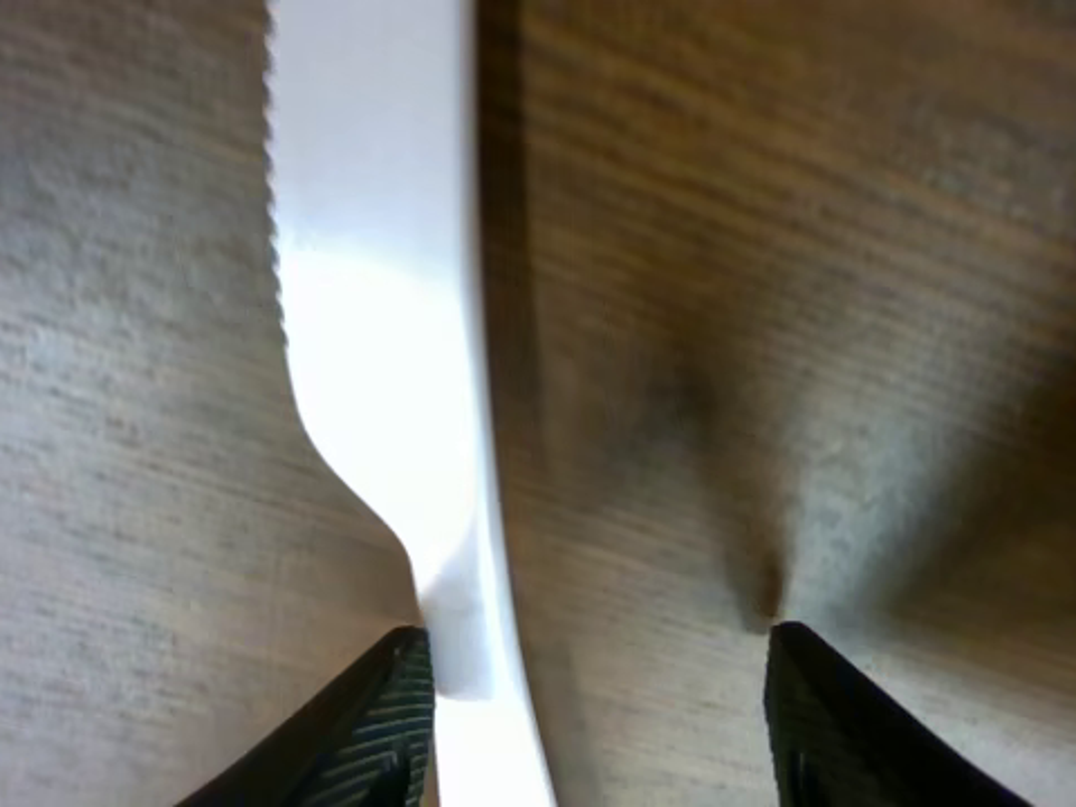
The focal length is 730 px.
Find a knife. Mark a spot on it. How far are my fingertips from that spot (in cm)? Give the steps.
Where the fingertips would meet: at (599, 662), depth ~ 9.5 cm
Knife: at (391, 337), depth ~ 7.8 cm
Ahead = object depth - fingertip depth = 7.8 - 9.5 = -1.7 cm
Right of the fingertips ~ -2.2 cm
Down from the fingertips ~ -4.1 cm
Total distance = sqrt(ahead**2 + right**2 + down**2) = sqrt((-1.7)**2 + (-2.2)**2 + (-4.1)**2) = 5.0 cm
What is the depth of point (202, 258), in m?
0.08
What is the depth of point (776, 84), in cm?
6.5
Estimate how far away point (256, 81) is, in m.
0.07
